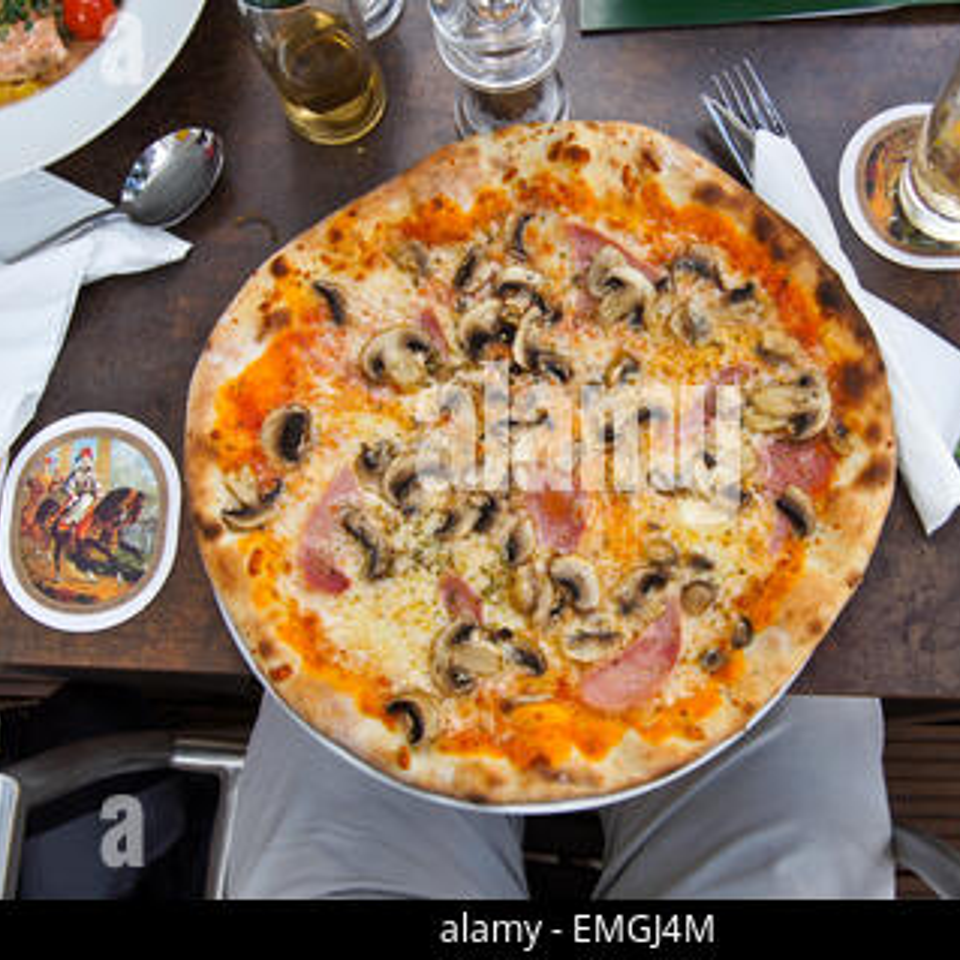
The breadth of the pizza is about 32.7 cm.
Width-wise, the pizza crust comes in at 31.5 cm.
